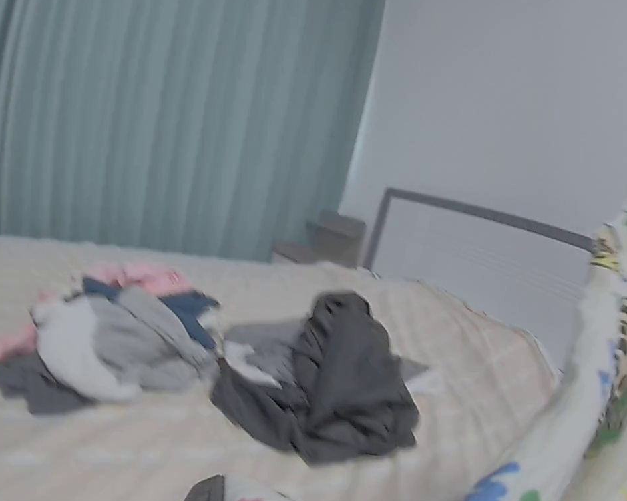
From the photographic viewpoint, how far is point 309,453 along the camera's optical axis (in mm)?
389

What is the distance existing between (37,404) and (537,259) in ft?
4.599

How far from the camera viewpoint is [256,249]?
1.791 meters

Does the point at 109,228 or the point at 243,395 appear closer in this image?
the point at 243,395

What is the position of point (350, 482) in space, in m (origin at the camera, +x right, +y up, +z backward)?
(0.057, -0.276, -0.368)

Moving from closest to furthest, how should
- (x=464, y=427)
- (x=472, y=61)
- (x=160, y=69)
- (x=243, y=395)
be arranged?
(x=243, y=395)
(x=464, y=427)
(x=160, y=69)
(x=472, y=61)

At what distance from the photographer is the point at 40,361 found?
12.75 inches

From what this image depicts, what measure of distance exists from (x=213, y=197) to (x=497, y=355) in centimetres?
127.7

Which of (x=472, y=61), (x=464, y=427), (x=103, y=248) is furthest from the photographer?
(x=472, y=61)

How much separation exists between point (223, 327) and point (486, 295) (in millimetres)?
1021

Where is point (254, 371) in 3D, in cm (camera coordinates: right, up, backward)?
(-8.9, -19.1, -52.1)

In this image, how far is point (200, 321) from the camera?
559mm

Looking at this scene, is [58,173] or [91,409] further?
[58,173]

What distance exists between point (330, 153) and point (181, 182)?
87.0cm

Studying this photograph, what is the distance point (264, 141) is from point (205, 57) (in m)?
0.466

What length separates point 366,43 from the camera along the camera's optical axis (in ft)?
6.186

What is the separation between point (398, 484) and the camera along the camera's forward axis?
38.5 cm

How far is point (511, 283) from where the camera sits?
1199 millimetres

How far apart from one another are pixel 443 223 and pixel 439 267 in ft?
0.613

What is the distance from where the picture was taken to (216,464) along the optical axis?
0.330m

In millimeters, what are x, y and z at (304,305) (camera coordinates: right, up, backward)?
(-22, -157, -990)

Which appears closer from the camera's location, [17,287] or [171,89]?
[17,287]

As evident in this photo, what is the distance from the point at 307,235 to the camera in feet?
6.715
